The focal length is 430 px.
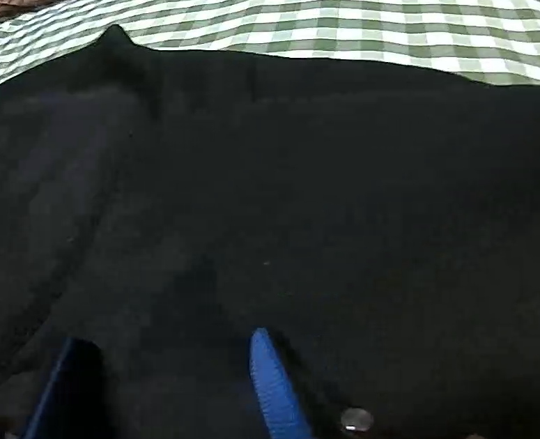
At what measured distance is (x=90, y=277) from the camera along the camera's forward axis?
15.5 cm

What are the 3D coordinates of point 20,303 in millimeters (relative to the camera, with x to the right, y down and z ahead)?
(-103, 36, 155)

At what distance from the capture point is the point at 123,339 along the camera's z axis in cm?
13.5

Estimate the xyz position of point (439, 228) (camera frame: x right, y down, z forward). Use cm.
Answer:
(5.8, 0.3, 13.7)

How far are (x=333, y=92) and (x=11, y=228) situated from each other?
6.56 inches

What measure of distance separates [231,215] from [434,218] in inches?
2.86

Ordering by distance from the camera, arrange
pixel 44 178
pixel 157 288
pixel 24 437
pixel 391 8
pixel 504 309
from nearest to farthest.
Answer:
pixel 24 437 < pixel 504 309 < pixel 157 288 < pixel 44 178 < pixel 391 8

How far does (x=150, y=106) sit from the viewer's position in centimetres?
20.2

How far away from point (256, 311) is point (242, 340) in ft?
0.034

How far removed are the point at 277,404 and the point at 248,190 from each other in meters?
0.084

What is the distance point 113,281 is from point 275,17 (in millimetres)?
219

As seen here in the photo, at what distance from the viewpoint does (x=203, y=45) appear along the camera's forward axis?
27.8 centimetres

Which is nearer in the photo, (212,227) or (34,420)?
(34,420)

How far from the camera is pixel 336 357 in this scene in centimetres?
12.0

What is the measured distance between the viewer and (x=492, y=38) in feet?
0.746

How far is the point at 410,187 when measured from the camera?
0.145m

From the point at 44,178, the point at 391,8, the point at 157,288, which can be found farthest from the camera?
the point at 391,8

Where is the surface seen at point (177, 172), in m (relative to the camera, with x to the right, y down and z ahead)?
(-0.038, -0.019, 0.172)

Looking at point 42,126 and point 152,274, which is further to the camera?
point 42,126

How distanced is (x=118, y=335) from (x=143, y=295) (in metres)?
0.017

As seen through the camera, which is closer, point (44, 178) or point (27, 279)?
point (27, 279)

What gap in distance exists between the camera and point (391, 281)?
0.130 m

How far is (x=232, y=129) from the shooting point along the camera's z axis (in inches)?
7.02
